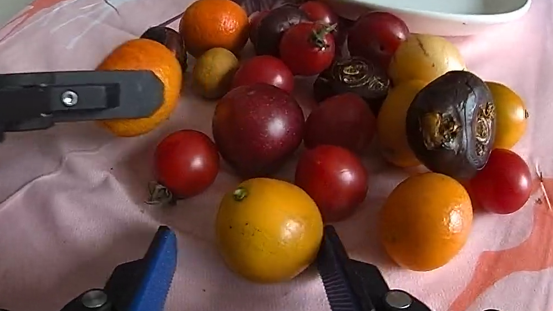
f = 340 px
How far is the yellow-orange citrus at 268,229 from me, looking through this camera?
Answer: 10.3 centimetres.
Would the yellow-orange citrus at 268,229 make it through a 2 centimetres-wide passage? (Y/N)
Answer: N
